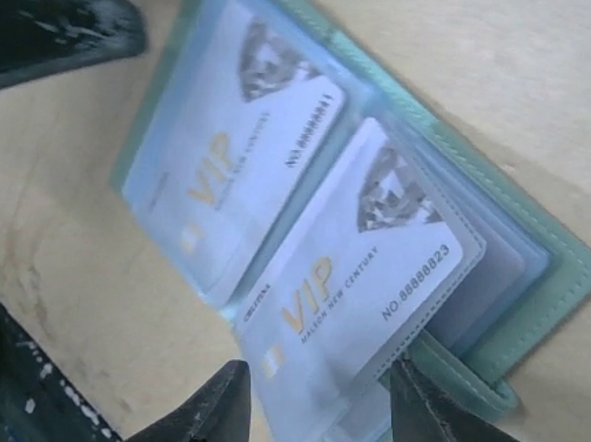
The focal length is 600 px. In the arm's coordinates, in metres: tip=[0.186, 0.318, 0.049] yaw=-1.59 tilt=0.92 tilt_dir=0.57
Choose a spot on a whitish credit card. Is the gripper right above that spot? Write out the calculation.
Whitish credit card: pixel (380, 248)
Spot straight below the gripper: (362, 355)
Offset right in the image ≈ 0.004 m
Offset up in the image ≈ 0.029 m
Image right, in the arm's axes = (cos(yaw), sin(yaw)) = (cos(-1.59), sin(-1.59)) = (-0.019, -1.000)
Image up, in the arm's axes = (-sin(yaw), cos(yaw)) = (1.000, -0.019)
Move = offset right × image right + offset up × image up = 0.004 × (-0.019, -1.000) + 0.029 × (1.000, -0.019) = (0.029, -0.005) m
Goal = tip + move = (0.186, 0.318) + (0.029, -0.005) = (0.215, 0.313) m
Distance to move = √(0.029² + (-0.005)²) = 0.029 m
Lined up (within 0.02 m)? 0.029 ≥ 0.02, so no
